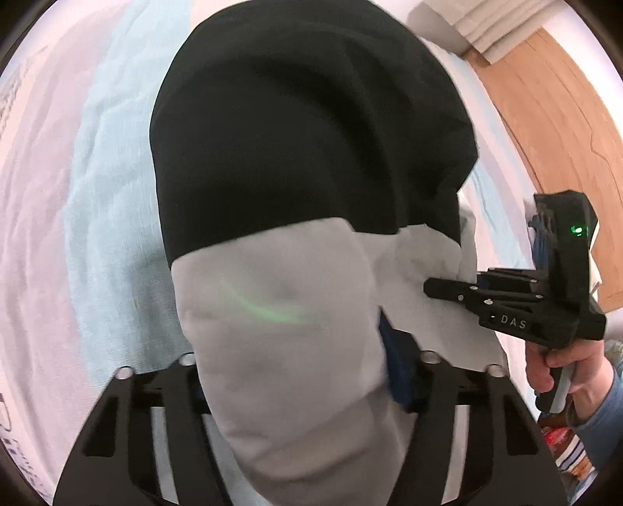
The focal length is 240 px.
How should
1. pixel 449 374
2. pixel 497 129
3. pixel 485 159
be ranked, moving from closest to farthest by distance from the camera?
pixel 449 374 → pixel 485 159 → pixel 497 129

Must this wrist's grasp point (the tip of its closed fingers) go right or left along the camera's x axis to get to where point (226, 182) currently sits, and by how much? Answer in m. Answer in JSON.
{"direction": "left", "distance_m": 0.028}

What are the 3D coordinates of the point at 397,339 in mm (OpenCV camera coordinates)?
(35, 34, 87)

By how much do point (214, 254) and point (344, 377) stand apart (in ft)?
0.192

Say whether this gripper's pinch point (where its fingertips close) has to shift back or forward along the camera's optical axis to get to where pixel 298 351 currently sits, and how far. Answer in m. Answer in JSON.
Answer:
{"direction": "back", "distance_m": 0.060}

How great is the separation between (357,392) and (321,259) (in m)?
0.049

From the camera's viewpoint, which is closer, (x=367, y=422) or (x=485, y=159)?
(x=367, y=422)

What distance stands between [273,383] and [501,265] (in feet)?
1.295

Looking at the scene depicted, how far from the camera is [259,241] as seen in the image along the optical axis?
0.241ft

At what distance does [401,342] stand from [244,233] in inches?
2.83

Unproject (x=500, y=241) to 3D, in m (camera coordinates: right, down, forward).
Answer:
(0.330, -0.025, 0.318)

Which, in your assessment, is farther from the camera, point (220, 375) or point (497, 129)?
point (497, 129)

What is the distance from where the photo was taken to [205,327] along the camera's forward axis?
6.8 cm

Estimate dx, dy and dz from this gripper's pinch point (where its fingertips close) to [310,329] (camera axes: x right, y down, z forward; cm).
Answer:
(0.0, -1.2, -5.9)

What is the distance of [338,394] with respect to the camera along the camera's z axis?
0.070m

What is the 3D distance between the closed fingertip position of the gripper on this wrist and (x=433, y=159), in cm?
16.9

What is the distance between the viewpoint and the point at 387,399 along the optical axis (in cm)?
7.7

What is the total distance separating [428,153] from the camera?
17.8 cm

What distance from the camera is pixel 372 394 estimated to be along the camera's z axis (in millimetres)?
75

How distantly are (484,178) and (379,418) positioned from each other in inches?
19.01

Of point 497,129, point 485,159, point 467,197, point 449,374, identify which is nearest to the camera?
point 449,374

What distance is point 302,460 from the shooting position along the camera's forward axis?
0.064 m

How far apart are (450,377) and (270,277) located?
0.233 feet

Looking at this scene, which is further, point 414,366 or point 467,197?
point 467,197

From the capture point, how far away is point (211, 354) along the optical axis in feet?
0.220

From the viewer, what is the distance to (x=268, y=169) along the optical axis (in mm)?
77

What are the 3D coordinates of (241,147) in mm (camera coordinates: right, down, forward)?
(-24, -38, 75)
